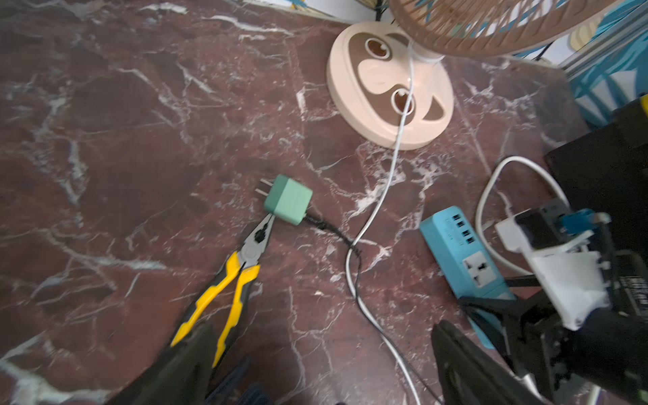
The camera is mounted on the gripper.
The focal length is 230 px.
Input: closer to the fingers: the power strip or the yellow-handled pliers
Output: the yellow-handled pliers
Input: Determine whether the pale-green plug adapter is within 8 cm of the end-effector fingertips.
Output: no
